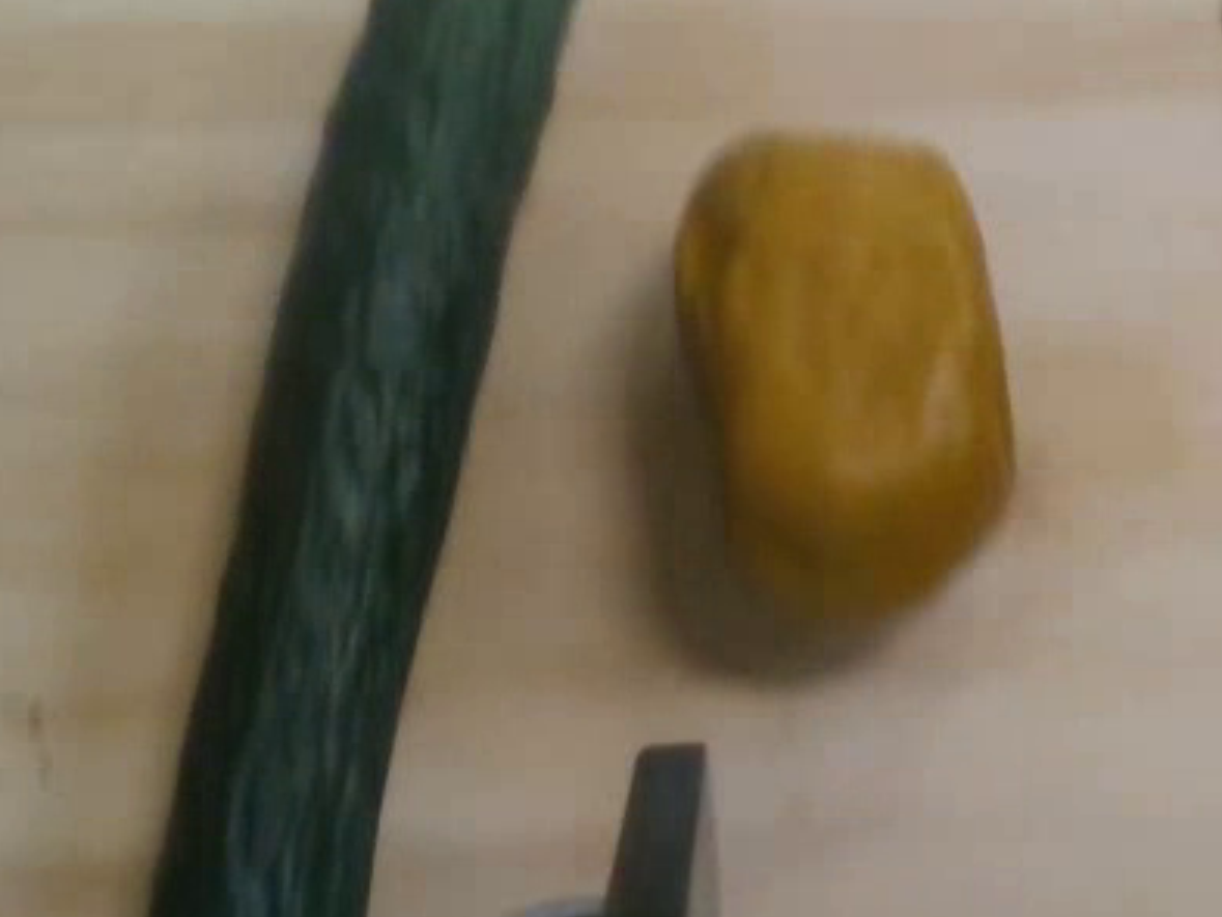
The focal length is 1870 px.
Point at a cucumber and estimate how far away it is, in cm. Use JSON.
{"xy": [356, 533], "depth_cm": 32.0}
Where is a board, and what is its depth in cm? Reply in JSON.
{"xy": [1211, 660], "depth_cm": 35.3}
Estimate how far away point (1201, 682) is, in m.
0.35
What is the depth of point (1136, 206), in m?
0.39
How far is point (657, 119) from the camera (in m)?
0.40
